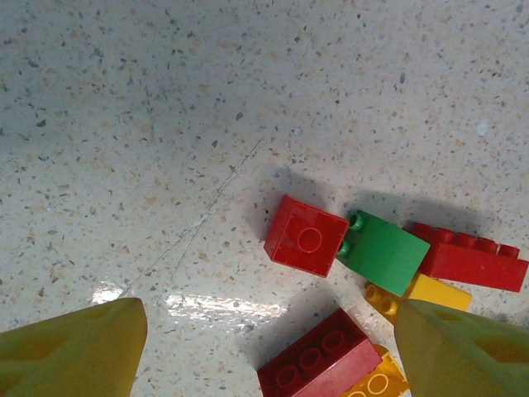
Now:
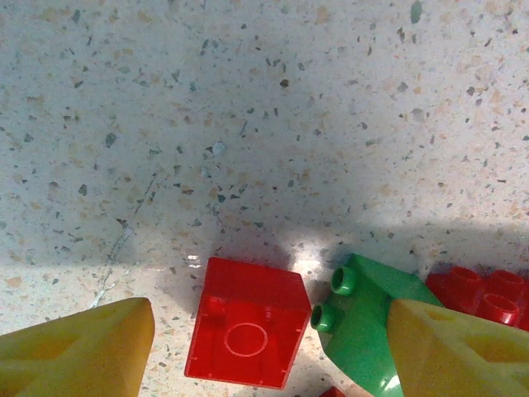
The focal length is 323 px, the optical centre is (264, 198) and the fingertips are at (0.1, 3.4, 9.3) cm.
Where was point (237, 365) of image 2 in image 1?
[302, 258]
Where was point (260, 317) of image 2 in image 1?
[319, 226]
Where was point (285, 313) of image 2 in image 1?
[334, 221]
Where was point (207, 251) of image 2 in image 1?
[278, 195]
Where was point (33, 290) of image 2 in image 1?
[161, 208]
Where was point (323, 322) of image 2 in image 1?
[343, 248]
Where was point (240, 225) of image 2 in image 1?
[301, 180]
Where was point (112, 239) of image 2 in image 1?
[223, 178]
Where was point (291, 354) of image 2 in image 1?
[334, 252]
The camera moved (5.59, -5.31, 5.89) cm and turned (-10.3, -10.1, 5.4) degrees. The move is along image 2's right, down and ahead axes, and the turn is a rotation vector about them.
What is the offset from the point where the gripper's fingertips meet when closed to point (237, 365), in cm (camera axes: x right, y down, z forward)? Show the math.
In image 1: (302, 258)
Lens distortion: small
Without the rotation = (302, 258) rotated by (10.3, 10.1, -5.4) degrees = (363, 194)
Parallax in y = 194 − 365 = -171 px
Pixels from centre = 194 − 198 = -4 px
Depth = (focal length × move down − pixels from centre × move ahead) ÷ parallax = (323 × (-5.31) − (-4) × 5.89) ÷ (-171) = (-1715.13 − (-23.56)) ÷ (-171) = -1691.57 ÷ (-171) = 9.9 cm
Right of the camera = (x − centre x) × depth ÷ focal length = (237 − 264) × 9.9 ÷ 323 = -0.8 cm
Down from the camera = (y − centre y) × depth ÷ focal length = (365 − 198) × 9.9 ÷ 323 = 5.1 cm
Offset = (right, down, depth) − fingertips = (-0.8, 5.1, 9.9) − (0.1, 3.4, 9.3) = (-0.9, 1.7, 0.6) cm
Would closing now pinch that exact spot? no
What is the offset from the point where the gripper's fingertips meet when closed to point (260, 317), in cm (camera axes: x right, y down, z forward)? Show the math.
In image 1: (319, 226)
Lens distortion: small
Without the rotation = (319, 226) rotated by (10.3, 10.1, -5.4) degrees = (380, 159)
Parallax in y = 159 − 317 = -158 px
Pixels from centre = 159 − 198 = -39 px
Depth = (focal length × move down − pixels from centre × move ahead) ÷ parallax = (323 × (-5.31) − (-39) × 5.89) ÷ (-158) = (-1715.13 − (-229.71)) ÷ (-158) = -1485.42 ÷ (-158) = 9.4 cm
Right of the camera = (x − centre x) × depth ÷ focal length = (260 − 264) × 9.4 ÷ 323 = -0.1 cm
Down from the camera = (y − centre y) × depth ÷ focal length = (317 − 198) × 9.4 ÷ 323 = 3.5 cm
Offset = (right, down, depth) − fingertips = (-0.1, 3.5, 9.4) − (0.1, 3.4, 9.3) = (-0.2, 0.1, 0.1) cm
Would closing now pinch that exact spot? yes
